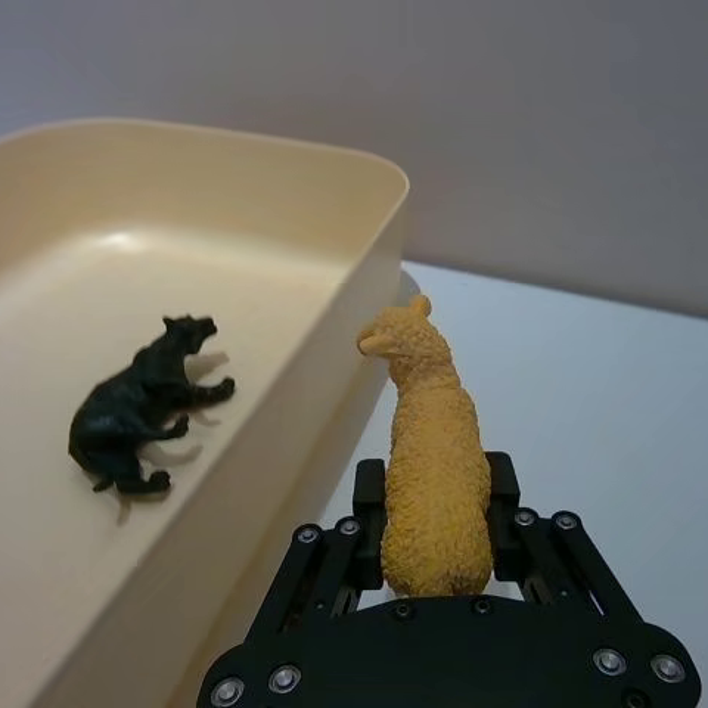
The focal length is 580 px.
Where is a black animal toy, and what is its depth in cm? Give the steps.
Location: (127, 412)
Edges: (94, 490), (212, 320)
Apparent span = sqrt((212 - 94)^2 + (490 - 320)^2) = 207 px
Physical span: about 9.8 cm
Distance from the camera = focal length * physical span / apparent span = 580 * 9.8 / 207 = 27.5 cm
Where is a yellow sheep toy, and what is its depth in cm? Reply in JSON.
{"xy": [435, 545], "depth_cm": 14.1}
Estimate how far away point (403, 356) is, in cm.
17.1
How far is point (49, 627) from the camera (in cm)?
20.8
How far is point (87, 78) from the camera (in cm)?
39.9
